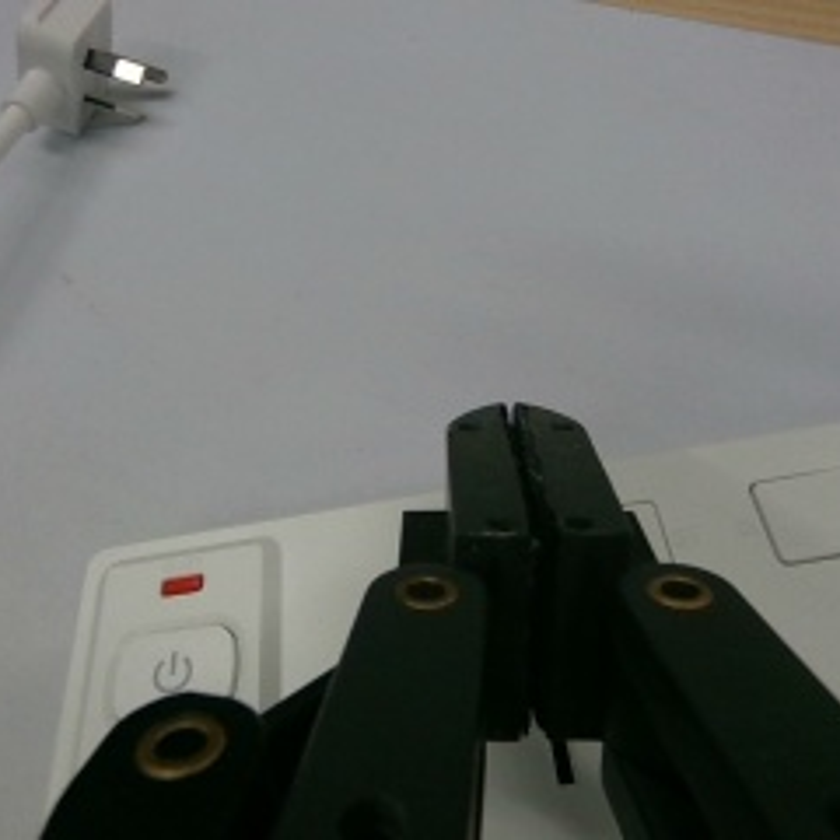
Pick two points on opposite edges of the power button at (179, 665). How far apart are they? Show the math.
Physical size ≈ 1.9 cm
Opposite edges: (113, 679), (237, 654)
Size in the image = sqrt((237 - 113)^2 + (679 - 654)^2) = 126 px
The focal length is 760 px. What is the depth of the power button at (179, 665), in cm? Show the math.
Depth = focal length * physical size / size in the image = 760 * 1.9 / 126 = 11.5 cm
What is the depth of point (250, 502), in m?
0.154
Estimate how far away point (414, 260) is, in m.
0.191
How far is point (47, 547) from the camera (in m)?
0.155
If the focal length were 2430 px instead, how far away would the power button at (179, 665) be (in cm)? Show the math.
Depth = focal length * physical size / size in the image = 2430 * 1.9 / 126 = 36.6 cm
